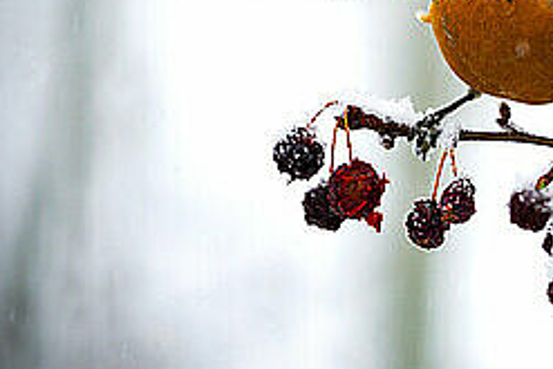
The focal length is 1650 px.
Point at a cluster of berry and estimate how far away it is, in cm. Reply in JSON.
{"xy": [334, 188], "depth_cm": 79.2}
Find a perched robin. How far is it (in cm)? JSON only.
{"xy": [545, 3], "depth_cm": 85.2}
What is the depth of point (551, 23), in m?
0.85
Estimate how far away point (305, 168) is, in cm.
79.3
